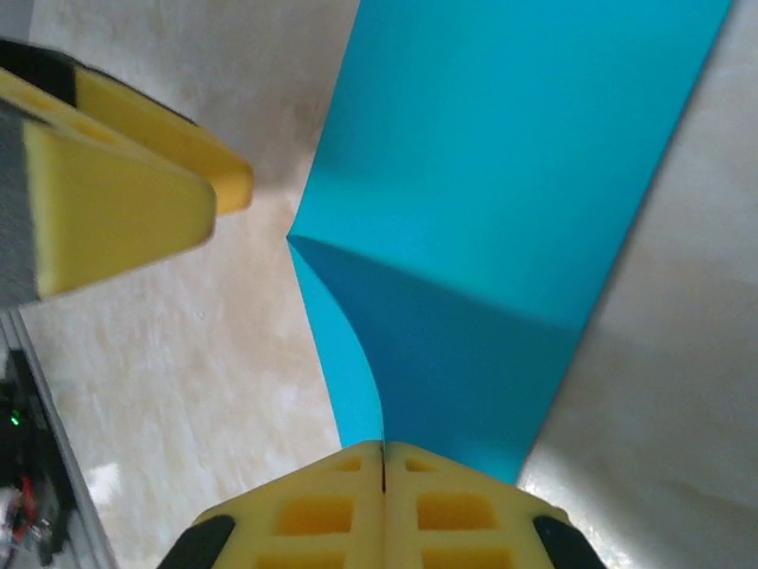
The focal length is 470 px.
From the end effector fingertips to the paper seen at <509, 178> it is three inches.
